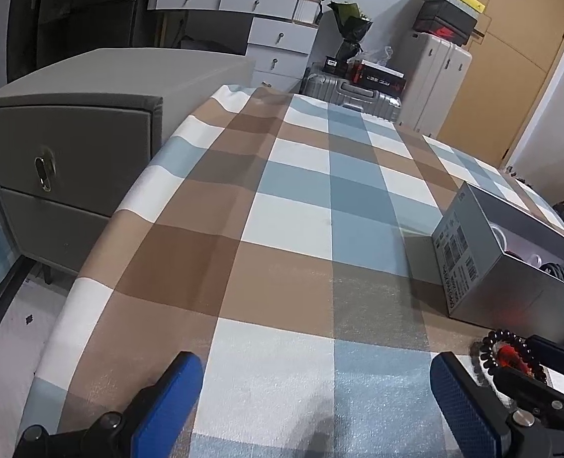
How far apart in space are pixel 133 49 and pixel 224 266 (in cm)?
61.7

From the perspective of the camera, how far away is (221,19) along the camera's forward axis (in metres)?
1.670

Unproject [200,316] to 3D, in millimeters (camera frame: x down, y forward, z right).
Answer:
(45, 156, -44)

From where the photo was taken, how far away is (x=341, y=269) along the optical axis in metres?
0.205

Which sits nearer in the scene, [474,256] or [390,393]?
[390,393]

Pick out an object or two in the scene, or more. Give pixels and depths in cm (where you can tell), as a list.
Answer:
- box [517,272]: 15.3 cm
- bracelet [491,358]
- table [266,232]: 21.9 cm
- grey drawer cabinet [74,156]: 33.7 cm

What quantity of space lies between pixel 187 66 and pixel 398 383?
481 millimetres

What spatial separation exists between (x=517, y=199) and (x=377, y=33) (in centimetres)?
178.1

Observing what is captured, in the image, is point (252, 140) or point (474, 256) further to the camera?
point (252, 140)

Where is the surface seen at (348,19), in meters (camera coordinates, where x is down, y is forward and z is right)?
(-1.246, 1.483, 0.336)

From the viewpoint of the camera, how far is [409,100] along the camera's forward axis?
58.49 inches

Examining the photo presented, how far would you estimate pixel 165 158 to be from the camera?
0.868ft

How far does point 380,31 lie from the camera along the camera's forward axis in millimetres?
1680

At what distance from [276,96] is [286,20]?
1244mm

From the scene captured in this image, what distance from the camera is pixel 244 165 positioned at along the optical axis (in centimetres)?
28.9

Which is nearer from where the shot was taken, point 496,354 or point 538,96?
point 496,354

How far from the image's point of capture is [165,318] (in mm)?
150

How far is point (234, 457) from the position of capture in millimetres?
102
